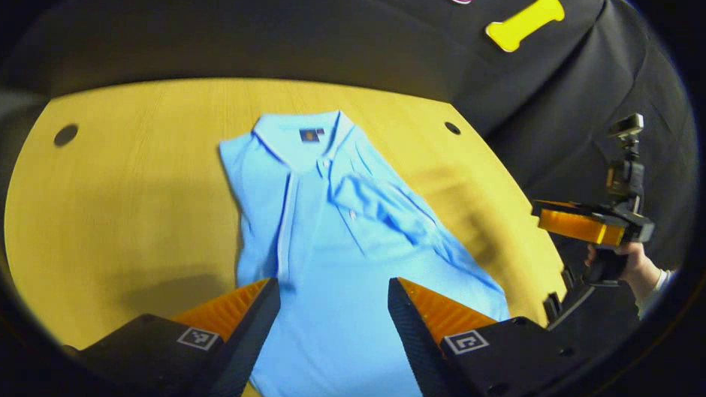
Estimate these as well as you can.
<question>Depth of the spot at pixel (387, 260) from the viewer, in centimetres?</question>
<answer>~27.4 cm</answer>
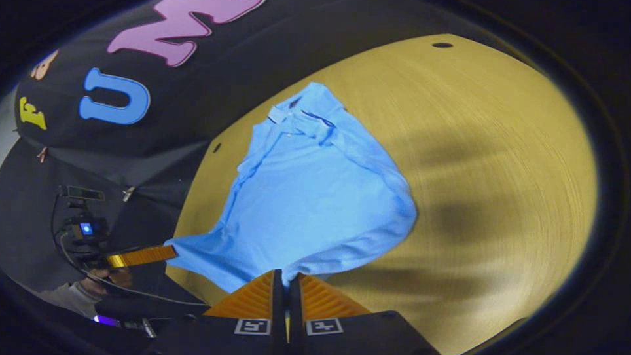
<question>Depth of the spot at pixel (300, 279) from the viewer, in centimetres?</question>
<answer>~11.7 cm</answer>
